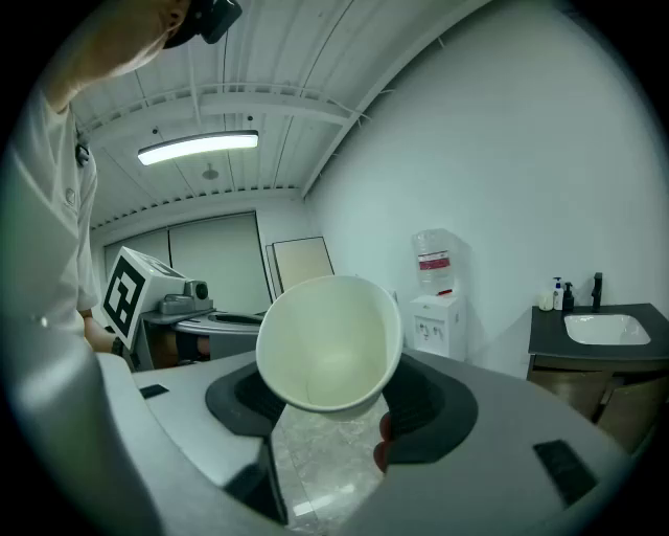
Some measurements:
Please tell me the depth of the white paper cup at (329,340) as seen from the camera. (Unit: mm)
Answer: 102
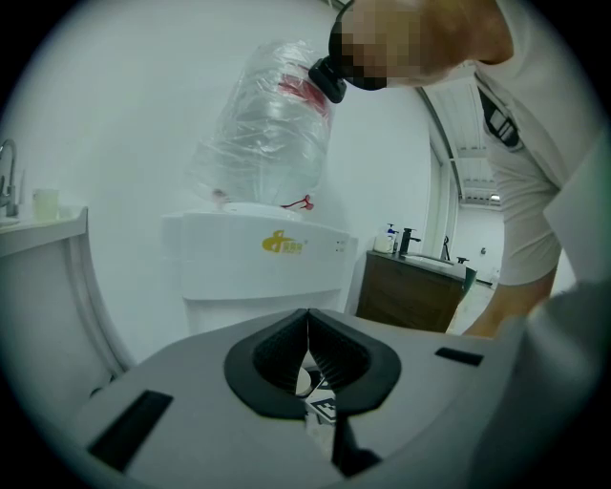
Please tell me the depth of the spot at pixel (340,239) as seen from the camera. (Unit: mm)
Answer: 233
